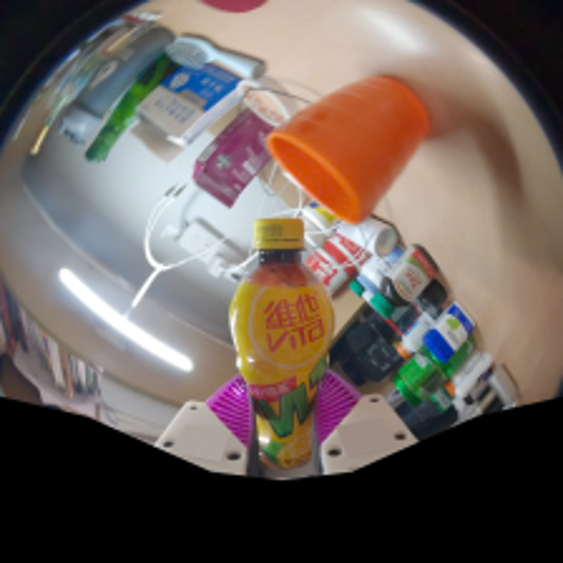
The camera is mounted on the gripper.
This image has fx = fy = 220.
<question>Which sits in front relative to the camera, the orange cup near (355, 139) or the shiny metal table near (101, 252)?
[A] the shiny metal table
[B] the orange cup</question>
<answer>[B] the orange cup</answer>
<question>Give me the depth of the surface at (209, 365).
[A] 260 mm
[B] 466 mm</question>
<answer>[B] 466 mm</answer>
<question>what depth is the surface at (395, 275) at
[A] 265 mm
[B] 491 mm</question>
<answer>[A] 265 mm</answer>
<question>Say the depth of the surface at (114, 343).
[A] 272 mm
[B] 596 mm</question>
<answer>[A] 272 mm</answer>
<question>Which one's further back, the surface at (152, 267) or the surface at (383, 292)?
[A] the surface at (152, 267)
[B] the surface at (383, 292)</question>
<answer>[A] the surface at (152, 267)</answer>
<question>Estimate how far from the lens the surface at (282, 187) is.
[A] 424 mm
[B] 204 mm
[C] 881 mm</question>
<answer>[A] 424 mm</answer>
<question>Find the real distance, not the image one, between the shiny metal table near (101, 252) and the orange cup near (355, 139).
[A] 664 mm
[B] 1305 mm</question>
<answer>[A] 664 mm</answer>
